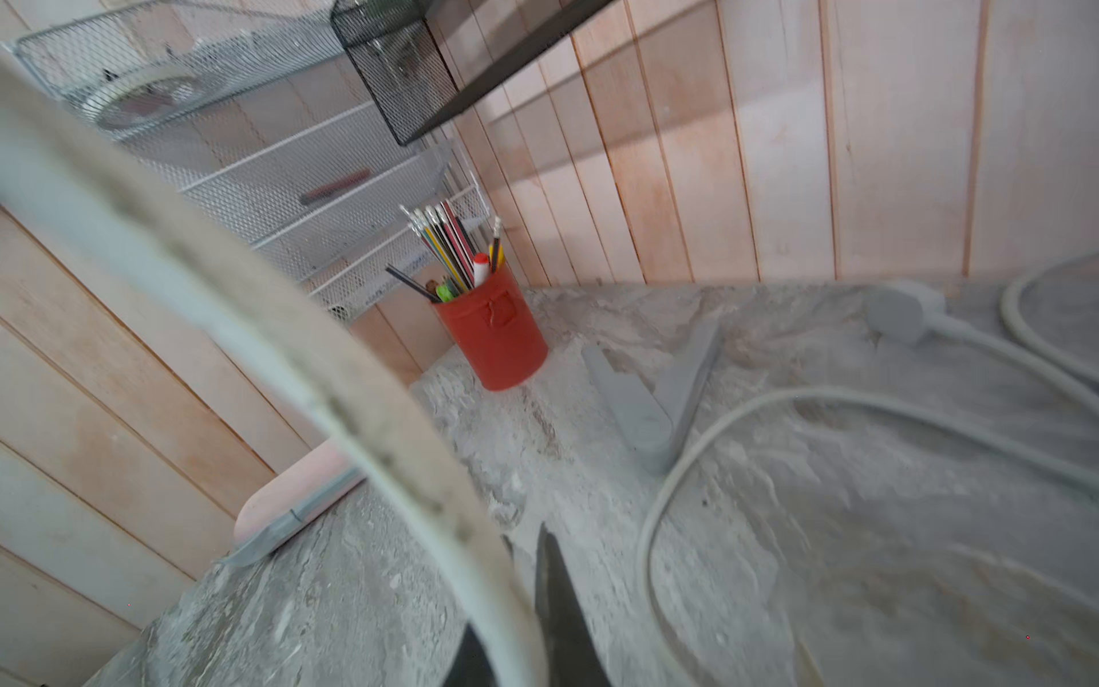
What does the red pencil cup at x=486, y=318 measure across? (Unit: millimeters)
84mm
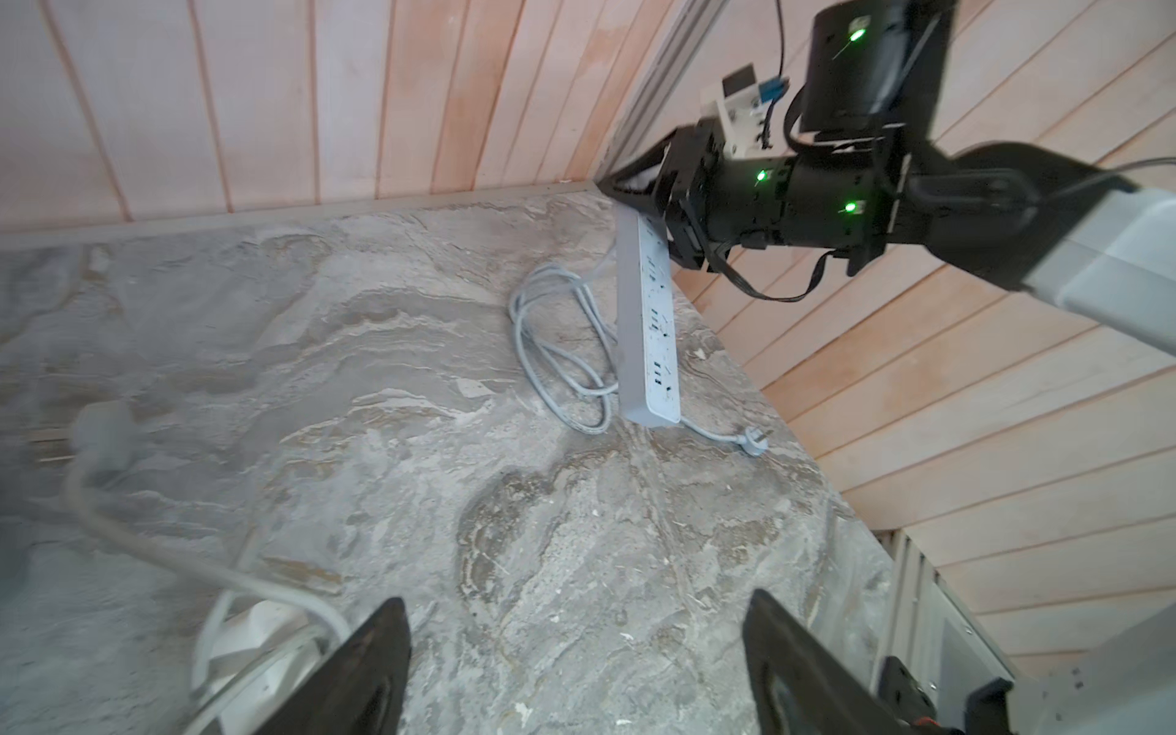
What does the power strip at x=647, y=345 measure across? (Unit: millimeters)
45mm
